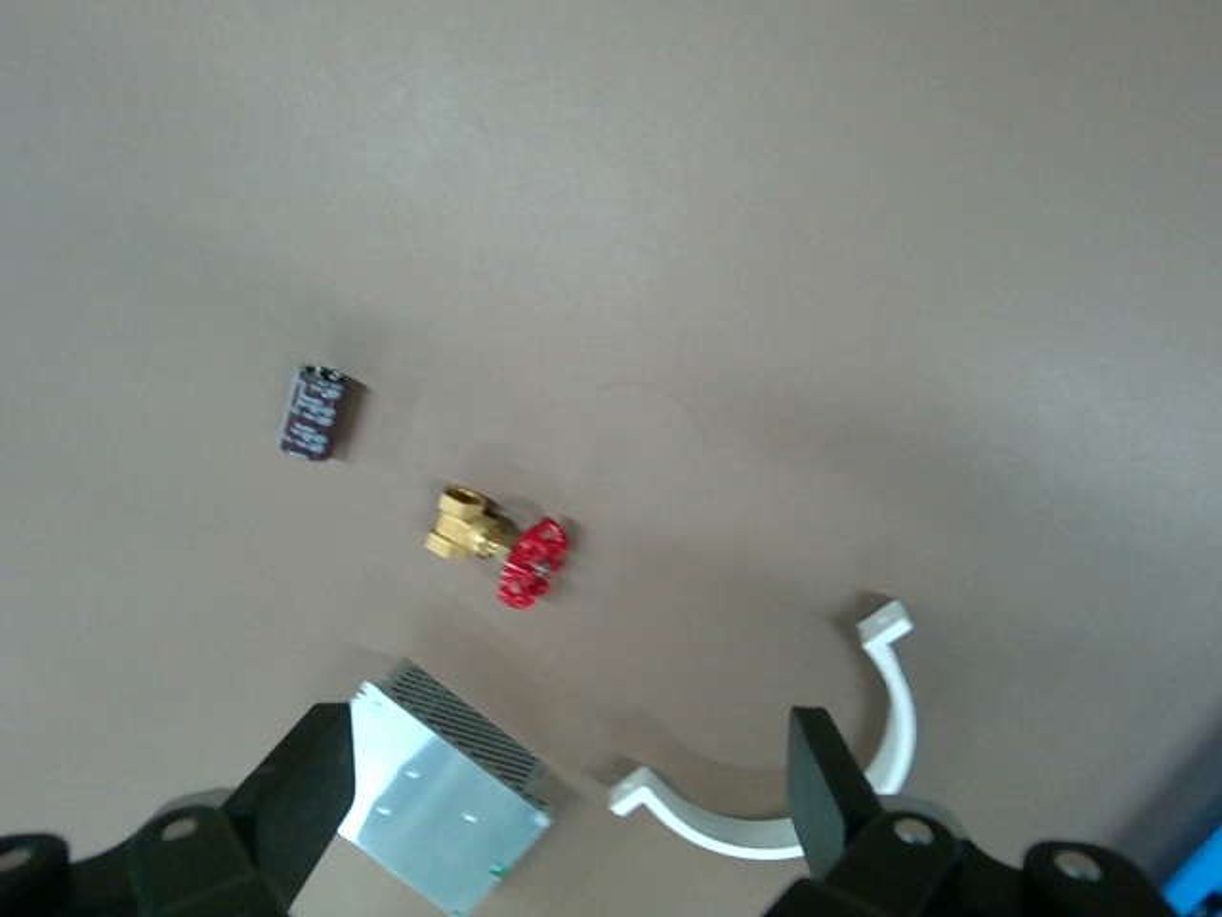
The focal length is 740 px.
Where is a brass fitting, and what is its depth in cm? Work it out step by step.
Pixel: (468, 530)
Edges: (466, 556), (486, 497)
Apparent span = √((486 − 466)² + (556 − 497)²) = 62 px
True span ≈ 3.4 cm
Depth = focal length × true span ÷ apparent span = 740 × 3.4 ÷ 62 = 40.6 cm
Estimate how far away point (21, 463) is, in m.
0.458
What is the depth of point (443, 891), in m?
0.434
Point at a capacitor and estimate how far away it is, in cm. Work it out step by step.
Pixel: (319, 390)
Edges: (303, 457), (324, 367)
Apparent span = √((324 − 303)² + (457 − 367)²) = 92 px
True span ≈ 5.0 cm
Depth = focal length × true span ÷ apparent span = 740 × 5.0 ÷ 92 = 40.2 cm
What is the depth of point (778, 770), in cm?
43.0
